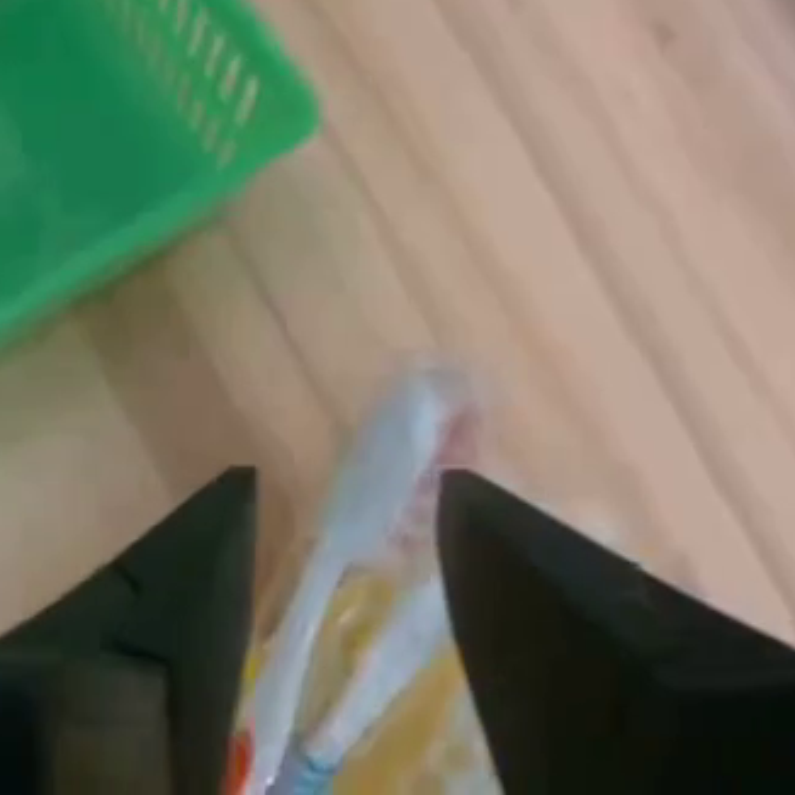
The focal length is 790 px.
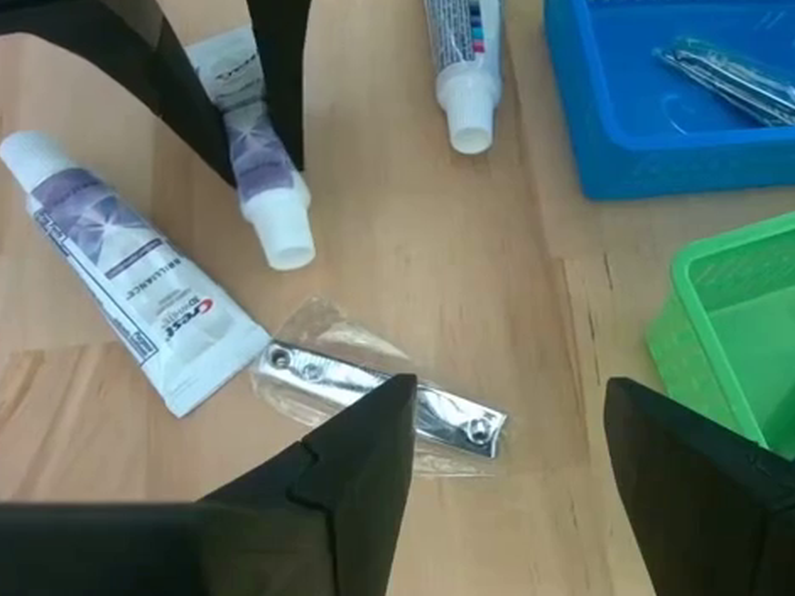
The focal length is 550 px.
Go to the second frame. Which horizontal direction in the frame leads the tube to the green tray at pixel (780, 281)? Right.
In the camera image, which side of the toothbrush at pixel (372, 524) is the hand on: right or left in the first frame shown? Left.
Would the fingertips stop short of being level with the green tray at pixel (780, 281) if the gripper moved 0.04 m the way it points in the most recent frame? Yes.
